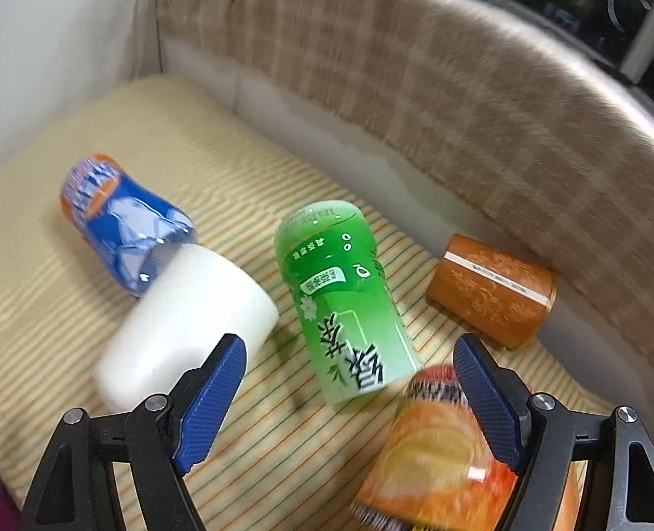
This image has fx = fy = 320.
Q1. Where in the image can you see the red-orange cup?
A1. [434, 462]

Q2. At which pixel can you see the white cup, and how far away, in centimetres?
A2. [184, 327], 13 cm

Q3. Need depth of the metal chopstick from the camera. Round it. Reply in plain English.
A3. I don't see the metal chopstick anywhere in the frame.

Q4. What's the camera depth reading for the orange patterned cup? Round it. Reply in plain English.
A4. Along the camera's viewing axis, the orange patterned cup is 19 cm out.

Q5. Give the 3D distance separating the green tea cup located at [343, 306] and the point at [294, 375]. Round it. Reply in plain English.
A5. From the green tea cup located at [343, 306] to the point at [294, 375] it is 7 cm.

